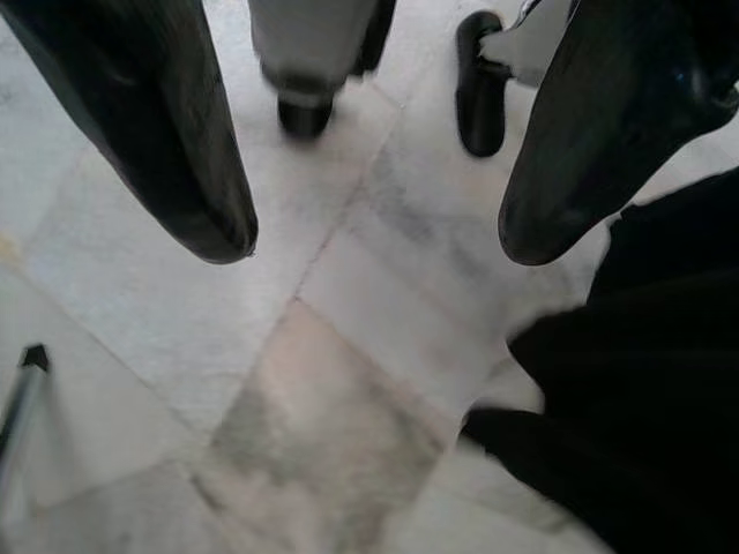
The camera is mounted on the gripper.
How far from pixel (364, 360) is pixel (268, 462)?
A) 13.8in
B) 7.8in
B)
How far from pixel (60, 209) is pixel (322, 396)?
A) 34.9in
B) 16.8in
B)
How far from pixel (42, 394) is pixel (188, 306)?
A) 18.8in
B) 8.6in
B)
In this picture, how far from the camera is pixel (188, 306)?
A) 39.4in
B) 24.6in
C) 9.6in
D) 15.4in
B)
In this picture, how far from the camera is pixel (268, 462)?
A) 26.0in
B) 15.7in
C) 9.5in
A)
